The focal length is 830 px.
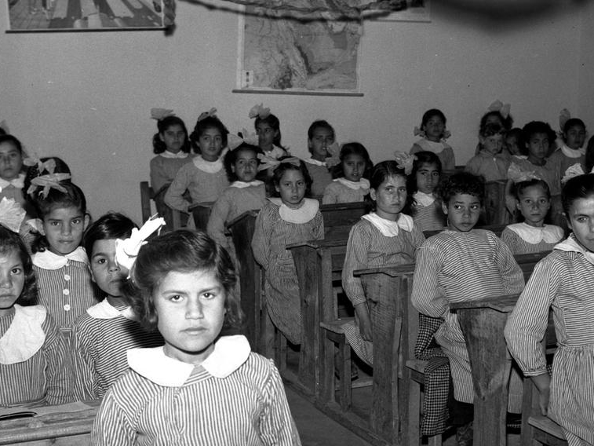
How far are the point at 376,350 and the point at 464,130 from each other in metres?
5.92

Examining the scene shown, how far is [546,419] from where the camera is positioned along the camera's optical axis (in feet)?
9.18

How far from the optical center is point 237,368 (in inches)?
69.9

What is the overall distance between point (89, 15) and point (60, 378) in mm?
5570

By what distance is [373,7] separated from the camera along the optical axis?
8.47 metres

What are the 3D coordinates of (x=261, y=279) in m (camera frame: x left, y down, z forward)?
(0.21, 0.34, 4.96)

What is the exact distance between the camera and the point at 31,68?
7.65 metres

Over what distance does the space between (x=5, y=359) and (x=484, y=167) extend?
5.93m

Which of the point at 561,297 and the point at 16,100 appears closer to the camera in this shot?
the point at 561,297

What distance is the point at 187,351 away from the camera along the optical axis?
5.76 ft

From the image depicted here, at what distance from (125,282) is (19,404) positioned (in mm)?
923

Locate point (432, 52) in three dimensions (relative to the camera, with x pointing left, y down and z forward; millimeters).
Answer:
(-1472, -1851, 8993)

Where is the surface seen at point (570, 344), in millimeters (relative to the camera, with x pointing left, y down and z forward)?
(-896, 398, 2711)

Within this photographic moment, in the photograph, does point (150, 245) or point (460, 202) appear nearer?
point (150, 245)

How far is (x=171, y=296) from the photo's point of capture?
5.74ft

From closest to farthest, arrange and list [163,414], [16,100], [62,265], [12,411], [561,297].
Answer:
[163,414] → [12,411] → [561,297] → [62,265] → [16,100]

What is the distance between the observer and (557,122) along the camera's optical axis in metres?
9.54

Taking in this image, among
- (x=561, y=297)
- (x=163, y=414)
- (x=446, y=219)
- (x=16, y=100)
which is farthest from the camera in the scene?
(x=16, y=100)

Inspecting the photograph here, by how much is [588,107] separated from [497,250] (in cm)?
643

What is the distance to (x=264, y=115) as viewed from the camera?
7853mm

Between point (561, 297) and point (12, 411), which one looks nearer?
point (12, 411)

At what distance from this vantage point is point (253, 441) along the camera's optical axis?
1.78m

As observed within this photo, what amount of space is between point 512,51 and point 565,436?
736 cm
